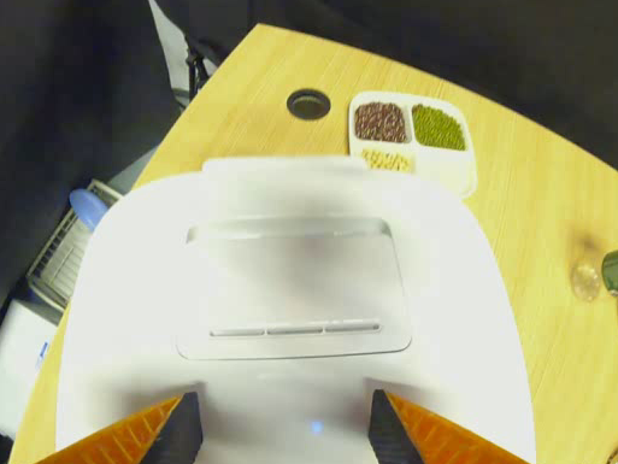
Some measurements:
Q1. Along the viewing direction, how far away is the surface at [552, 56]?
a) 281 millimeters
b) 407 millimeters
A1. b

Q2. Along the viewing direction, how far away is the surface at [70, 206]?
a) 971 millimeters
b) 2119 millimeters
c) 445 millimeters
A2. a

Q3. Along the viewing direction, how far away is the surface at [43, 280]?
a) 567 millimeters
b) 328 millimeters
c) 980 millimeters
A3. c

